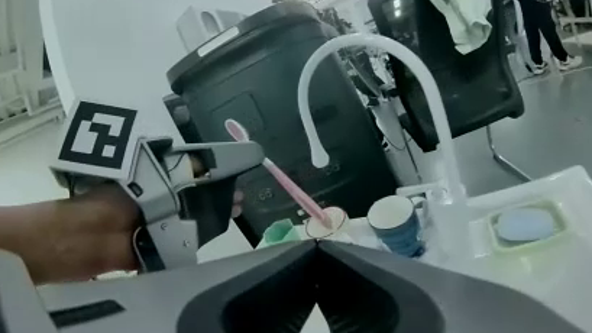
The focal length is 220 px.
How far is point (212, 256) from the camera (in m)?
0.565
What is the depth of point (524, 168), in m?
0.918
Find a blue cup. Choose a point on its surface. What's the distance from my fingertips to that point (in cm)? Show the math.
Where the fingertips would meet: at (308, 238), depth ≈ 10.7 cm
Blue cup: at (397, 223), depth ≈ 29.7 cm
Forward = object depth - fingertip depth = 29.7 - 10.7 = 19.0 cm
Right of the fingertips ≈ 11.7 cm
Down from the fingertips ≈ 7.6 cm
Distance = sqrt(forward^2 + right^2 + down^2) = sqrt(19.0^2 + 11.7^2 + 7.6^2) = 23.6 cm
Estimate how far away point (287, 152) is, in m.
0.641
